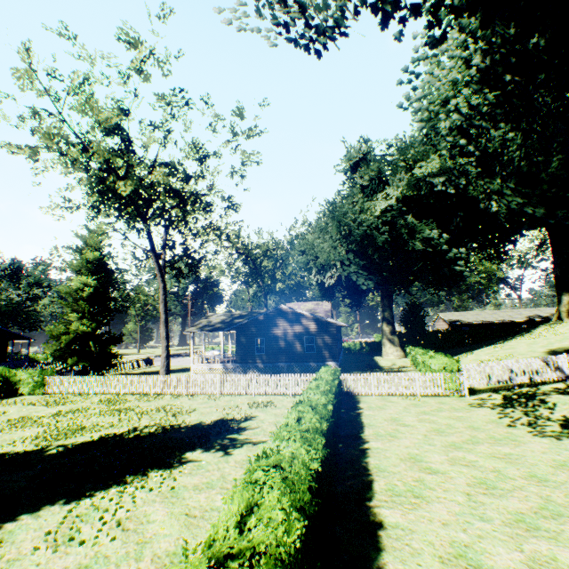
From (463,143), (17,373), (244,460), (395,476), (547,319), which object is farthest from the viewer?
(547,319)

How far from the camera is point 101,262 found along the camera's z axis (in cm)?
3014

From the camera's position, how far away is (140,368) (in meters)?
38.1

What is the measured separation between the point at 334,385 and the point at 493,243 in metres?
34.1

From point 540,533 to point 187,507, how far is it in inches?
292

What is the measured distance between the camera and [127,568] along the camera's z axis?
16.6 feet

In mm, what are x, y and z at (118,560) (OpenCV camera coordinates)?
(-3067, 5106, 5262)

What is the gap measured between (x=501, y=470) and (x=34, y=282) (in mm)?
82446

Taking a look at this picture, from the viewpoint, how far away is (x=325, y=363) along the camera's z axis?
87.9 ft

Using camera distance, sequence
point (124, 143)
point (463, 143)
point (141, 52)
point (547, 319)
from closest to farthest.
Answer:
point (463, 143)
point (141, 52)
point (124, 143)
point (547, 319)

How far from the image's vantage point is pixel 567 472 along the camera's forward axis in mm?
7664

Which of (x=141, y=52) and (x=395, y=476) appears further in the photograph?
(x=141, y=52)

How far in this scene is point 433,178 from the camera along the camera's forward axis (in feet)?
78.6

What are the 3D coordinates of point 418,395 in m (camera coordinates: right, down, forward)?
(7.73, 6.40, 16.44)

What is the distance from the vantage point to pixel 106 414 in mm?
15500

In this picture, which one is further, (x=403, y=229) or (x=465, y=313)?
(x=465, y=313)

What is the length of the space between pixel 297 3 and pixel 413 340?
160 ft

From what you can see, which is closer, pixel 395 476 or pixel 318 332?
pixel 395 476

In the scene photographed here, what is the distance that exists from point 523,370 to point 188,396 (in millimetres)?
20056

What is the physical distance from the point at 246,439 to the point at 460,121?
46.3 feet

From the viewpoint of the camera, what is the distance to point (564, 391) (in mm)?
14297

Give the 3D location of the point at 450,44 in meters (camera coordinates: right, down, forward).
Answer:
(6.37, -9.25, 10.94)

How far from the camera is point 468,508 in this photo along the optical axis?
6.35 metres
